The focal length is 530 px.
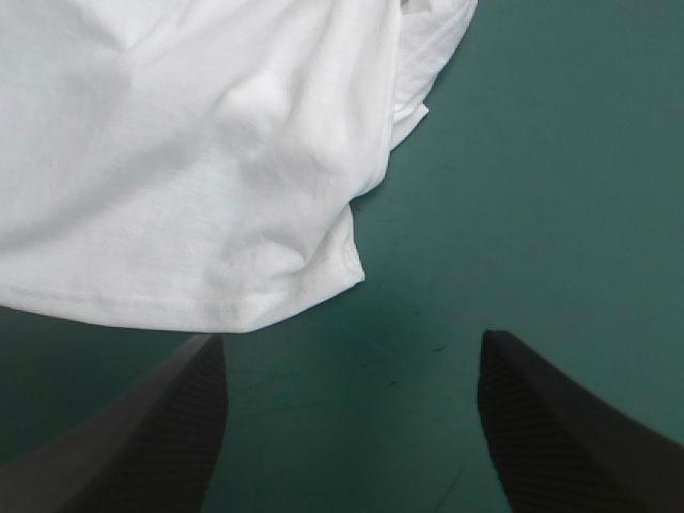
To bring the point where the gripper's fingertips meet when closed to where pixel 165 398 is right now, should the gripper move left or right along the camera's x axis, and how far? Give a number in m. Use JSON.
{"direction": "left", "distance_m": 0.031}

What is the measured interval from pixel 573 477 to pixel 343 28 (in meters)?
0.28

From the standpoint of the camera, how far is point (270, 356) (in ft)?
0.99

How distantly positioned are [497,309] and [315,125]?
0.15 m

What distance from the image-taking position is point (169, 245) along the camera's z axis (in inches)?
12.03

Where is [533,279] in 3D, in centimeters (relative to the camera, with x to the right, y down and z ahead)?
(11.0, 2.7, 30.1)

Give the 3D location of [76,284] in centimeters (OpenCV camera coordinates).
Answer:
(-15.1, 3.0, 30.4)

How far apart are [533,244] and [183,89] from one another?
8.65 inches

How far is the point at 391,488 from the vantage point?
0.29 metres

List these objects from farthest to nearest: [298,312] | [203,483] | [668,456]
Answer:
[298,312], [203,483], [668,456]

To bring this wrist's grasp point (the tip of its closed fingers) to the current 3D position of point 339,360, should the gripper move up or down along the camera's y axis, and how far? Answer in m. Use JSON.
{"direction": "down", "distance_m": 0.041}

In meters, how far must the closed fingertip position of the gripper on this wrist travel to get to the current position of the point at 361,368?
0.18

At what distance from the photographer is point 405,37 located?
30.6 cm

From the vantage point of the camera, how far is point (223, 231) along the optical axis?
304 mm

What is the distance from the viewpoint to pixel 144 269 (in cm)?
30.4

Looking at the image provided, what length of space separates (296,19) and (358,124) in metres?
0.08

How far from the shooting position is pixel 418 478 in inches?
11.48

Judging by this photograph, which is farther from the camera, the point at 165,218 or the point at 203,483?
the point at 165,218

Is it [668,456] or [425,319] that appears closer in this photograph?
[668,456]

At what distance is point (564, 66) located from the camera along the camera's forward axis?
1.030ft

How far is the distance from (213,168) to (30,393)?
0.538 feet

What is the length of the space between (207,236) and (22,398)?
138 millimetres

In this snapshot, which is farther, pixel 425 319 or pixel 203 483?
pixel 425 319

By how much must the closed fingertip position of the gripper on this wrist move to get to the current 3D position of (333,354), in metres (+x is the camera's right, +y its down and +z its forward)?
(-0.005, 0.038, 0.178)

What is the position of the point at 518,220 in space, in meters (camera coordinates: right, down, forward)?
(0.102, -0.006, 0.305)

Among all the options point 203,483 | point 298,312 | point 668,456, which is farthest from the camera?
point 298,312

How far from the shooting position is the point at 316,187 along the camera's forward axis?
0.946 ft
